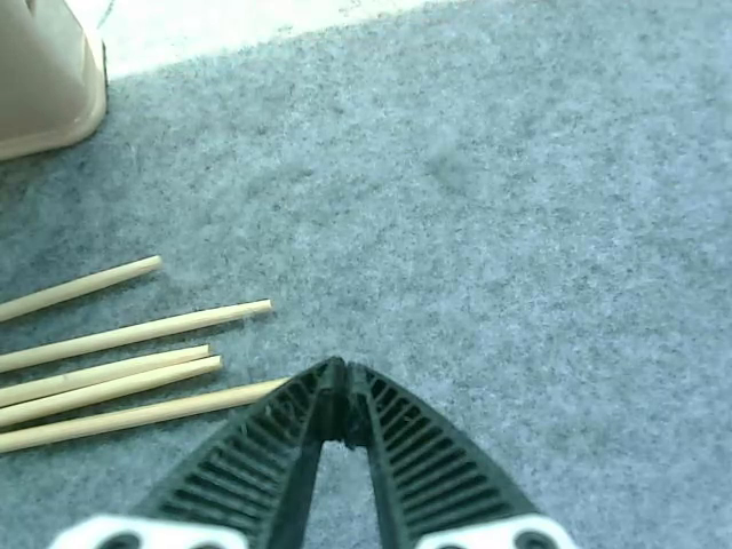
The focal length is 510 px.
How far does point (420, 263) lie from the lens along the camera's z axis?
0.183 m

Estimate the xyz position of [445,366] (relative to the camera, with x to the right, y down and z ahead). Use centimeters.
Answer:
(2.1, 3.0, 16.7)

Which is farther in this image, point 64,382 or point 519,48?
point 519,48

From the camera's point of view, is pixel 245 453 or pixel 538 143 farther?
pixel 538 143

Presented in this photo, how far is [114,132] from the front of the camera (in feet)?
0.701

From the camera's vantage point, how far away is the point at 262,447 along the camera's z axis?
0.313ft

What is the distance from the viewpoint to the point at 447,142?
205 mm

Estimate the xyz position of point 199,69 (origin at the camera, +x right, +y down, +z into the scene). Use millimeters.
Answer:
(-79, -90, 226)

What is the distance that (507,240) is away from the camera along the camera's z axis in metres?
0.185

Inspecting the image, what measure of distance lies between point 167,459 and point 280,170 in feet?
0.359

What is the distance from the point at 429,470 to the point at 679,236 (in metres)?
0.142

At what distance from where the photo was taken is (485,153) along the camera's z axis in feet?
0.661

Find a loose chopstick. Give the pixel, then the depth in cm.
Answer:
(173, 407), 16.0 cm

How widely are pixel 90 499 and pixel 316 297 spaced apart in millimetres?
91

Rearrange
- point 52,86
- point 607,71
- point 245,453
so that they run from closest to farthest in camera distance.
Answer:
1. point 245,453
2. point 52,86
3. point 607,71

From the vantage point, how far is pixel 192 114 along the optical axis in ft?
0.708

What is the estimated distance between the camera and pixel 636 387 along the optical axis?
162 mm

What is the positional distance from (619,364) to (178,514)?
0.451 ft
